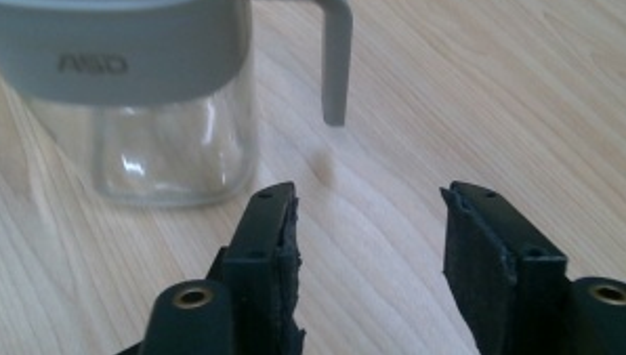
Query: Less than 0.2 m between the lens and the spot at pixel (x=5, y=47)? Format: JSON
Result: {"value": true}
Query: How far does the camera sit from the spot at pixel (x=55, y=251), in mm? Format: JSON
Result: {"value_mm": 182}
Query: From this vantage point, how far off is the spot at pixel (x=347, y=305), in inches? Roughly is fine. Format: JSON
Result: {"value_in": 7}
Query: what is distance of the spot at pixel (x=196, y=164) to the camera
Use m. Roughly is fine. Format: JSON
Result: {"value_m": 0.19}
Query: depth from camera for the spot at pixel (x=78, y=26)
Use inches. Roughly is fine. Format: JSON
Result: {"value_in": 4}
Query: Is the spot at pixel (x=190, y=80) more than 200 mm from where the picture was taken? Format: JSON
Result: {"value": false}
